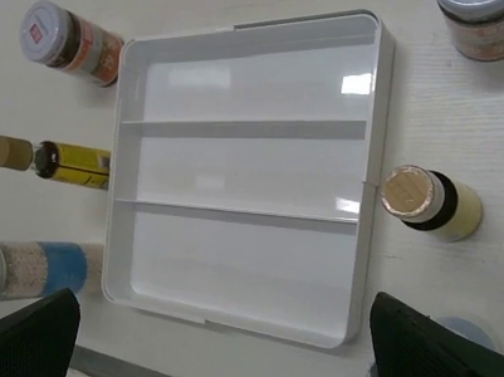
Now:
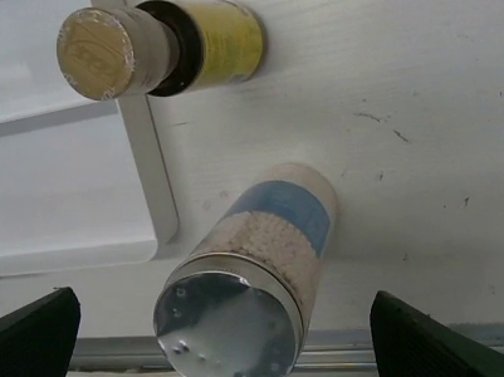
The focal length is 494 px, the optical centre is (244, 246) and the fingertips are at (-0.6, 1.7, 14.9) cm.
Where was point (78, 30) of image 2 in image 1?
[401, 175]
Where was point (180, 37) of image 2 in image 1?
[448, 197]
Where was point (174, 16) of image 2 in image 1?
[447, 185]
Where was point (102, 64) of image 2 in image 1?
[408, 196]
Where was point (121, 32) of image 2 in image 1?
[430, 183]
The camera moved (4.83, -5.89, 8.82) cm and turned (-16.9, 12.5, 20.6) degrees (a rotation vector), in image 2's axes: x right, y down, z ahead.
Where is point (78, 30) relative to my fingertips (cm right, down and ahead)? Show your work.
Match in image 1: (401, 175)
Lens distortion: small
With the camera's turn undone = (401, 175) rotated by (16.9, -12.5, -20.6) degrees = (236, -13)
Parallax in x = 236 - 78 = 158 px
Pixels from centre = 236 - 244 = -8 px
Depth = (focal length * move right - pixels from centre * move ahead) / parallax = (494 * 4.83 - (-8) * 8.82) / 158 = (2386.02 - (-70.56)) / 158 = 2456.58 / 158 = 15.5 cm
Right of the camera = (x - centre x) * depth / focal length = (78 - 244) * 15.5 / 494 = -5.2 cm
Down from the camera = (y - centre y) * depth / focal length = (30 - 246) * 15.5 / 494 = -6.8 cm
Offset = (right, down, depth) - fingertips = (-5.2, -6.8, 15.5) - (-0.6, 1.7, 14.9) = (-4.6, -8.5, 0.6) cm
Would the fingertips close on that exact spot? no
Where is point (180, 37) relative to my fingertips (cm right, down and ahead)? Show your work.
Match in image 1: (448, 197)
Lens distortion: small
With the camera's turn undone = (448, 197) rotated by (16.9, -12.5, -20.6) degrees = (288, -3)
Parallax in x = 288 - 180 = 108 px
Pixels from centre = 288 - 244 = 44 px
Depth = (focal length * move right - pixels from centre * move ahead) / parallax = (494 * 4.83 - 44 * 8.82) / 108 = (2386.02 - 388.08) / 108 = 1997.94 / 108 = 18.5 cm
Right of the camera = (x - centre x) * depth / focal length = (180 - 244) * 18.5 / 494 = -2.4 cm
Down from the camera = (y - centre y) * depth / focal length = (37 - 246) * 18.5 / 494 = -7.8 cm
Offset = (right, down, depth) - fingertips = (-2.4, -7.8, 18.5) - (-0.6, 1.7, 14.9) = (-1.8, -9.5, 3.6) cm
Would the fingertips close on that exact spot? no
